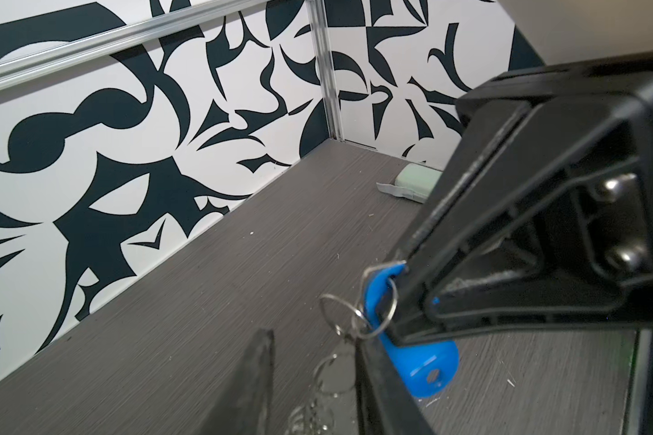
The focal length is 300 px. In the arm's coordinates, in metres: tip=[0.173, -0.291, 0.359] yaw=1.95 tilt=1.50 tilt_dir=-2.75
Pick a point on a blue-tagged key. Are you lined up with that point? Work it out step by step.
Blue-tagged key: at (421, 365)
Where the gripper would land if it went straight down: below the picture
Offset right in the picture ≈ 0.035 m
Offset up in the picture ≈ 0.000 m
Picture right, in the arm's axes = (cos(yaw), sin(yaw)) = (cos(1.95), sin(1.95)) = (-0.370, 0.929)
Picture up, in the arm's axes = (-sin(yaw), cos(yaw)) = (-0.929, -0.370)
Move = offset right × picture right + offset up × picture up = 0.035 × (-0.370, 0.929) + 0.000 × (-0.929, -0.370) = (-0.013, 0.033) m
Goal = tip + move = (0.173, -0.291) + (-0.013, 0.033) = (0.160, -0.258) m
Distance to move = √((-0.013)² + 0.033²) = 0.035 m
Lined up (within 0.02 m)? 0.035 ≥ 0.02, so no
